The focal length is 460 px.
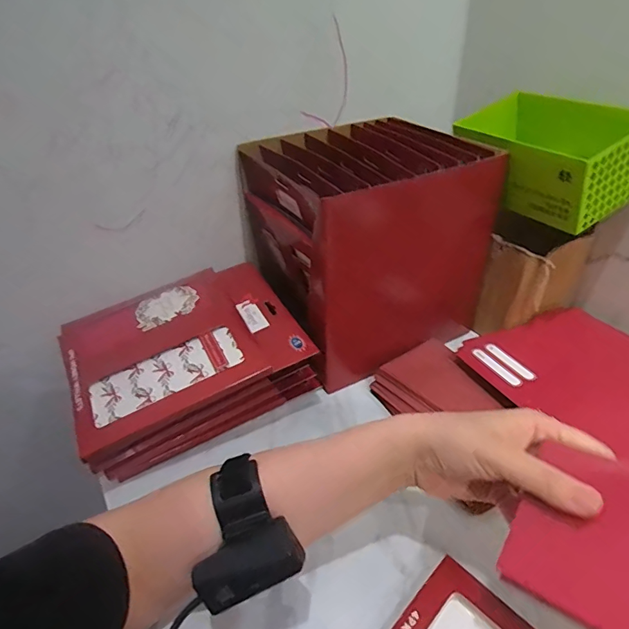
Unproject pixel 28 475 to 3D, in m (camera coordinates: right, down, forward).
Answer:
(-0.385, 0.217, 0.621)

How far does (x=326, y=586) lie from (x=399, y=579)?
0.060 metres

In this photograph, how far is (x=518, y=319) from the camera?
560mm

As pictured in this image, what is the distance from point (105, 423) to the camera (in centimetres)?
41.7

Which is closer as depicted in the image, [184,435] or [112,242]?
[184,435]

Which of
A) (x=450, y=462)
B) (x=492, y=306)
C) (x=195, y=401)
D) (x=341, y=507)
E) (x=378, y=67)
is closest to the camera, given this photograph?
(x=450, y=462)

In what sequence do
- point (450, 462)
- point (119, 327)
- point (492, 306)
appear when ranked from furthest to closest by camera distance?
point (492, 306) > point (119, 327) > point (450, 462)

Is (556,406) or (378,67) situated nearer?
(556,406)

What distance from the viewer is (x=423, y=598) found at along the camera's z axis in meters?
0.346

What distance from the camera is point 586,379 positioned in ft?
1.592

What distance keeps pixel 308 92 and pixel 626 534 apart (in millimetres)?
595

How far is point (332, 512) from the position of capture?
0.335m

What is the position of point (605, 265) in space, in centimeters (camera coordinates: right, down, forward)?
(36.0, -6.1, 57.1)

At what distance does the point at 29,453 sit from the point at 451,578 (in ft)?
1.803

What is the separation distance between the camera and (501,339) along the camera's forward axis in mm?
559

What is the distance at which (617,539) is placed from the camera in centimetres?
26.4

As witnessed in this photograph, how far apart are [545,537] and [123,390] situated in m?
0.366

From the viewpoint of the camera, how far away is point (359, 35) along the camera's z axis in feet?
2.149

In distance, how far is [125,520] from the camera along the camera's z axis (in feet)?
1.106

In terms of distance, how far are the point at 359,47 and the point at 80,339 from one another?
21.75 inches

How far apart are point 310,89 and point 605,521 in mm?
584

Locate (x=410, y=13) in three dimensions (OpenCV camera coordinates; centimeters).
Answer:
(14.1, -44.4, 68.1)

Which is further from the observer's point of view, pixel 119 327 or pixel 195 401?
pixel 119 327
